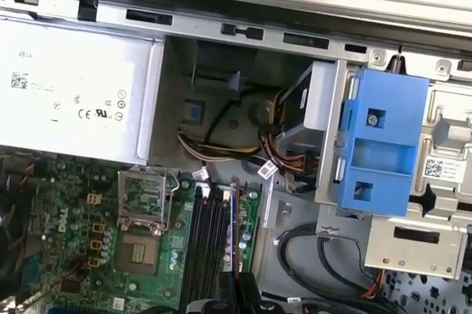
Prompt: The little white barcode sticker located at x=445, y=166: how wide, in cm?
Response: 1.4cm

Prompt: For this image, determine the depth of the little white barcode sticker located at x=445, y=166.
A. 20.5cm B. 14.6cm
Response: A. 20.5cm

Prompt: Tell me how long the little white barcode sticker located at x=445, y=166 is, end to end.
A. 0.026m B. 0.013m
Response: A. 0.026m

